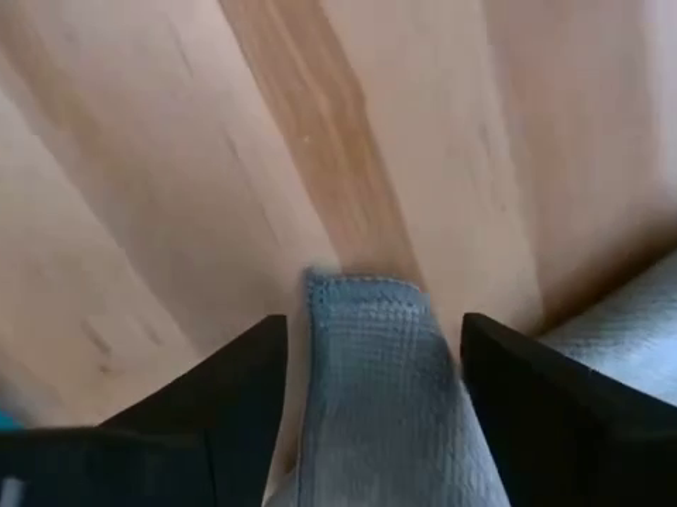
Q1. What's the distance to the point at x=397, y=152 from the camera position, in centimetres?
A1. 9.7 centimetres.

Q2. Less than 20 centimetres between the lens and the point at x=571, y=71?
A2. Yes.

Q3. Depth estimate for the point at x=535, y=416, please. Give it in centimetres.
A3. 7.4 centimetres.

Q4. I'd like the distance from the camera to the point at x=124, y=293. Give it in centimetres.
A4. 10.8 centimetres.

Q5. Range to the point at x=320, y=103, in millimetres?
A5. 91 millimetres.

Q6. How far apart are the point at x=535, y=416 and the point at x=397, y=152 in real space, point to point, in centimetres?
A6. 5.7 centimetres.

